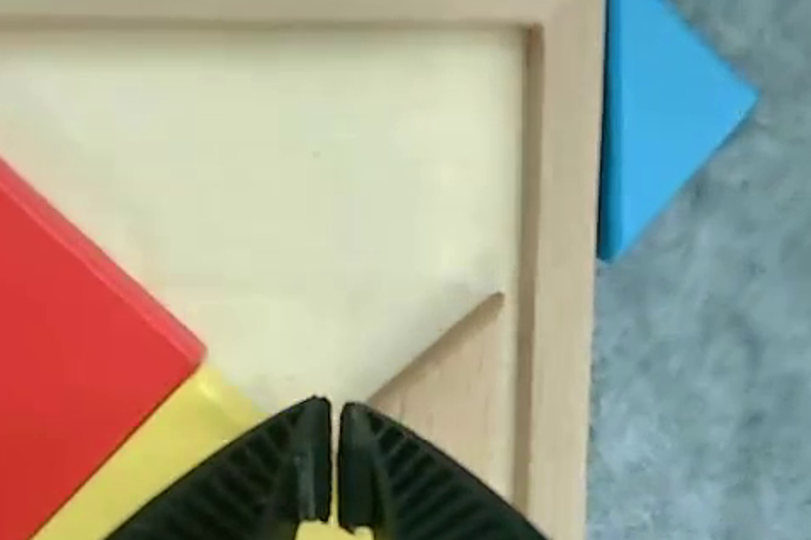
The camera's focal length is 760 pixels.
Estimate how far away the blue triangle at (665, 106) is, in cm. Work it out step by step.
Actual size ≈ 2.4 cm
Opposite edges: (606, 106), (751, 108)
Size in pixels = √((751 - 606)² + (108 - 106)²) = 145 px
Depth = focal length · actual size / size in pixels = 760 · 2.4 / 145 = 12.6 cm
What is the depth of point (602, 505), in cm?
14.2
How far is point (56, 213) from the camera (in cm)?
12.5
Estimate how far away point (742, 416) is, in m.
0.142
